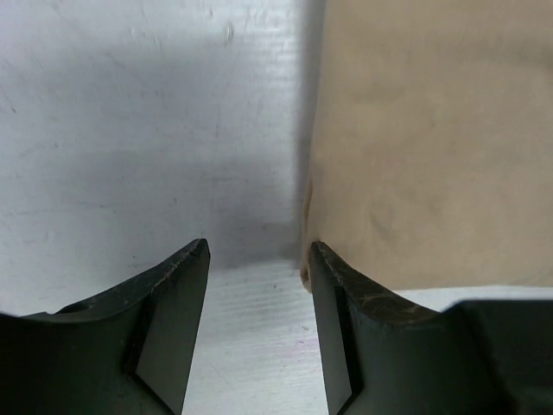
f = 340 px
range to the point at x=149, y=150 ... 6 in
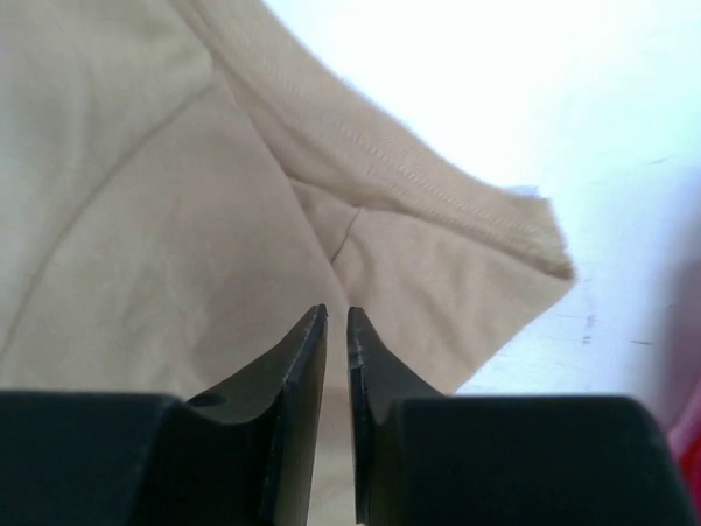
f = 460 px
range to the point at x=359, y=182 ... 8 in
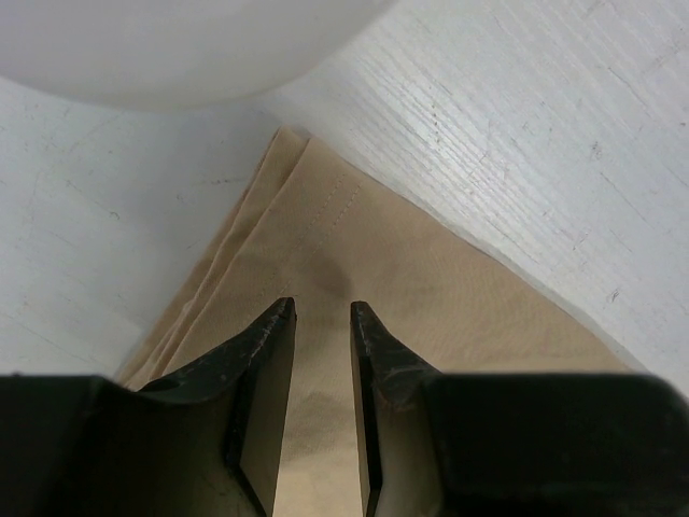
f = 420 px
range to the point at x=505, y=354 ... 7 in
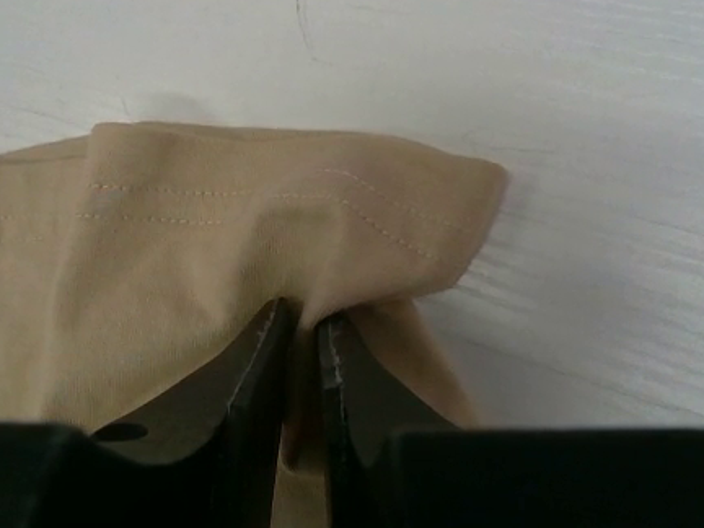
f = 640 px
range to the point at x=93, y=279 ... 6 in
